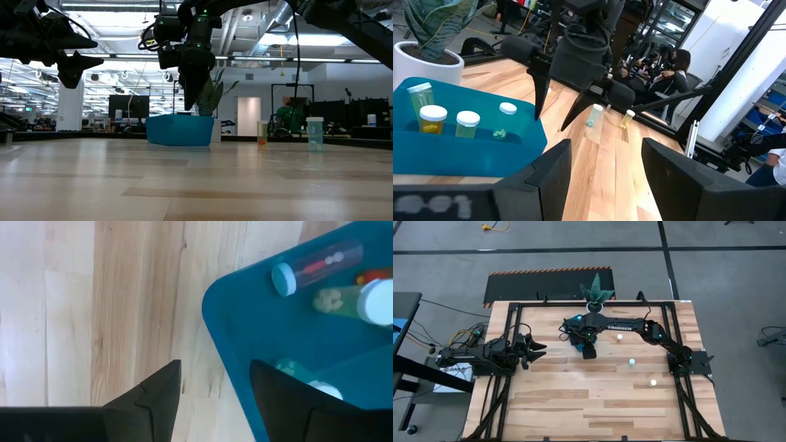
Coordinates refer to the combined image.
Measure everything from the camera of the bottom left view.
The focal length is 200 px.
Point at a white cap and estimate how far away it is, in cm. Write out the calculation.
Position in the image: (371, 300)
Opposite edges: (374, 279), (374, 323)
Size in pixels = 323 - 279 = 44 px
Physical size ≈ 2.6 cm
Depth = focal length * physical size / size in pixels = 200 * 2.6 / 44 = 11.8 cm
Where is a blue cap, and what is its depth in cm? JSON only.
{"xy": [284, 279], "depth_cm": 15.2}
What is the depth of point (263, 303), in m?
0.178
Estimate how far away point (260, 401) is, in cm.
9.3
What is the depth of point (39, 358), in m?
0.191
